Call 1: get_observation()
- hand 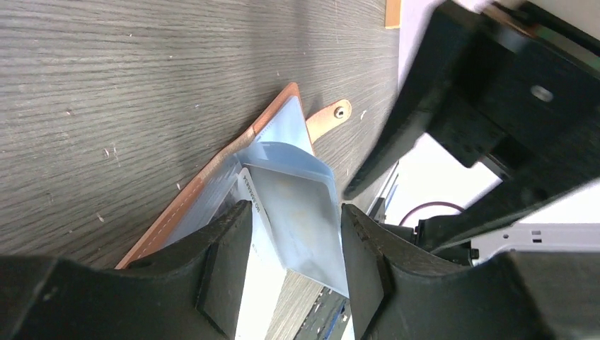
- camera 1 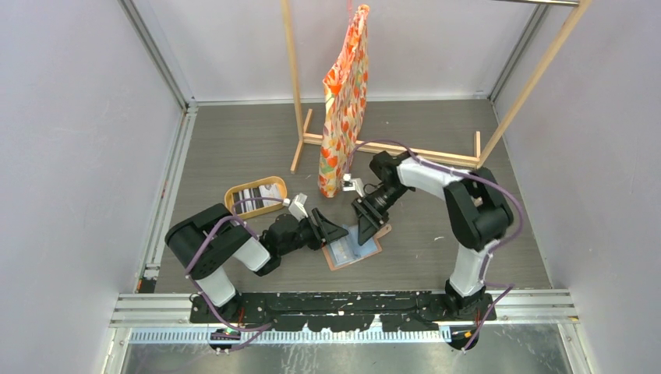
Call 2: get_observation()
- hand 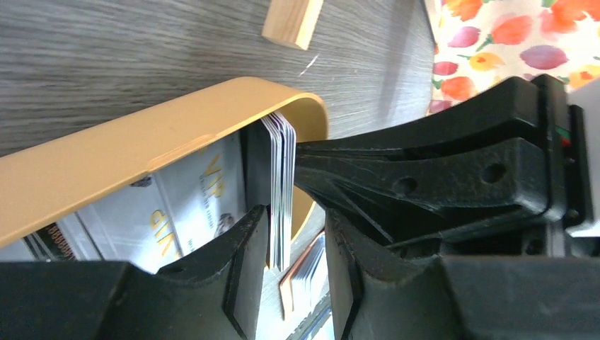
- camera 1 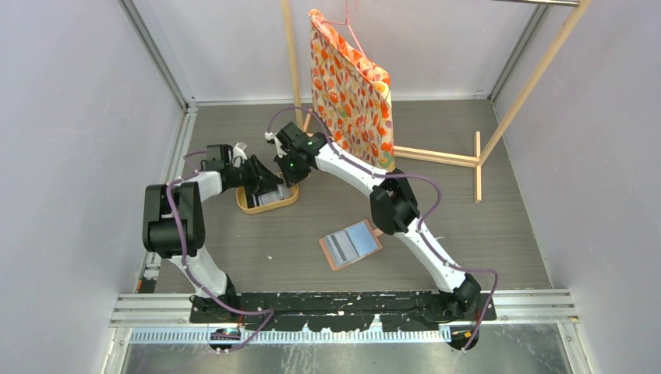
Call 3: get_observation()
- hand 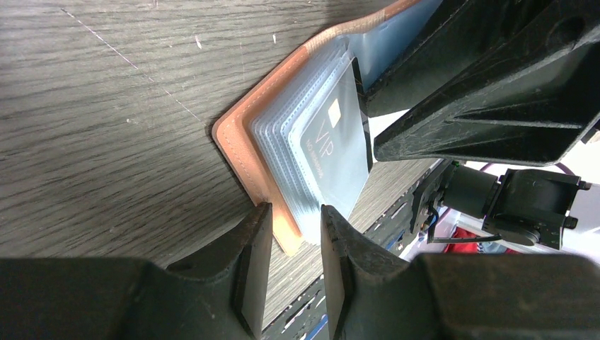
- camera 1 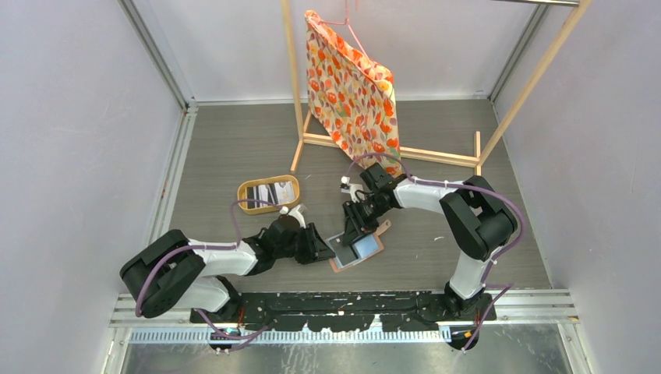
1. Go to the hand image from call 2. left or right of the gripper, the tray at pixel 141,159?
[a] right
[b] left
[b] left
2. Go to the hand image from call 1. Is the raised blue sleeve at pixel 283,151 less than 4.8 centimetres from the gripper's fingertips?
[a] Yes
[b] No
[a] Yes
